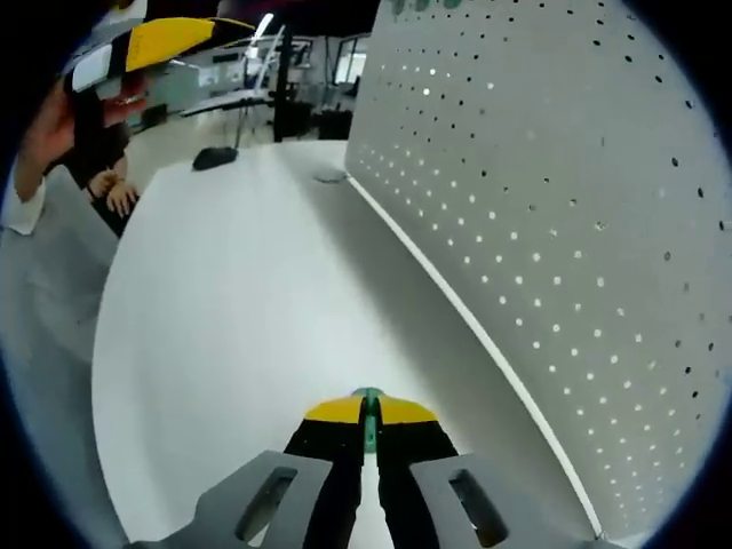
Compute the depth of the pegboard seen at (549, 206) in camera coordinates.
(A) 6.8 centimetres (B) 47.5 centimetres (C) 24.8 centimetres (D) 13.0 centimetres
(D)
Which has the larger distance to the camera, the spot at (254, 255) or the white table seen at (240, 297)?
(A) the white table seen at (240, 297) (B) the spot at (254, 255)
(B)
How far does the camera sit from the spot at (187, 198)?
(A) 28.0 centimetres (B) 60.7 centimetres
(A)
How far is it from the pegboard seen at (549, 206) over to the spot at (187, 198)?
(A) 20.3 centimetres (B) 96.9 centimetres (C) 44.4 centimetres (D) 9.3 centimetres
(C)
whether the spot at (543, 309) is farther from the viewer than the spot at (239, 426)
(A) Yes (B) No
(A)
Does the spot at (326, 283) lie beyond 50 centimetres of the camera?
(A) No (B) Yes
(A)
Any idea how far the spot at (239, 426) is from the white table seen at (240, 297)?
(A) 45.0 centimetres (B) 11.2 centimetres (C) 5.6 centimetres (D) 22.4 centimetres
(B)
